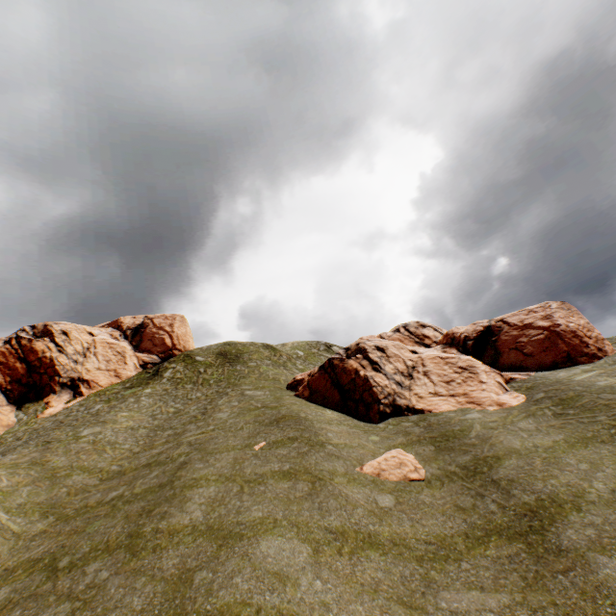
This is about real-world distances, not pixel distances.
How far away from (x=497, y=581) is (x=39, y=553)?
52.4 ft

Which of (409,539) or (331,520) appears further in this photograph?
(331,520)

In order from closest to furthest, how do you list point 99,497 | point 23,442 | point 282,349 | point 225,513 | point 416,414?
point 225,513
point 99,497
point 416,414
point 23,442
point 282,349

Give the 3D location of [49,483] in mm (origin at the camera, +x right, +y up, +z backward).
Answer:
(-14290, -9713, -17031)

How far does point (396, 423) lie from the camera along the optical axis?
19.7 metres

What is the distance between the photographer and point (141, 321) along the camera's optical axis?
1892 inches

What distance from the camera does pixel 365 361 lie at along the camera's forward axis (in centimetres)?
2564

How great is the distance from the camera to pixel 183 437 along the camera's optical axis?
21.4m

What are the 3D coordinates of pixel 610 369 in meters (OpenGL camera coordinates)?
(18.24, -3.68, -18.56)

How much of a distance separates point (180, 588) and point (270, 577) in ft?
8.64

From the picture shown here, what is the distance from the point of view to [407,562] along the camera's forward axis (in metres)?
9.28

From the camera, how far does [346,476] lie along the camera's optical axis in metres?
13.5

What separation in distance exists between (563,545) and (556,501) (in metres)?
1.72

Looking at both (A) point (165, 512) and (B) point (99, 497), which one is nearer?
(A) point (165, 512)

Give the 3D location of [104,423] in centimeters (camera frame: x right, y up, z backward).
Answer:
(-1679, -949, -2541)

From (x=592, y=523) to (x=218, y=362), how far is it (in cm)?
3688

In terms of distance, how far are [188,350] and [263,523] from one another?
124 ft

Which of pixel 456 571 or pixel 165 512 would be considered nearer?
pixel 456 571

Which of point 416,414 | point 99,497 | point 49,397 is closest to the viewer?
point 99,497

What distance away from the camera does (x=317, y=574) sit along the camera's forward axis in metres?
8.70

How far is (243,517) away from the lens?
36.9 ft

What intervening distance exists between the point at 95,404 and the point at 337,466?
2929cm

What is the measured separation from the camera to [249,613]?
24.5 ft
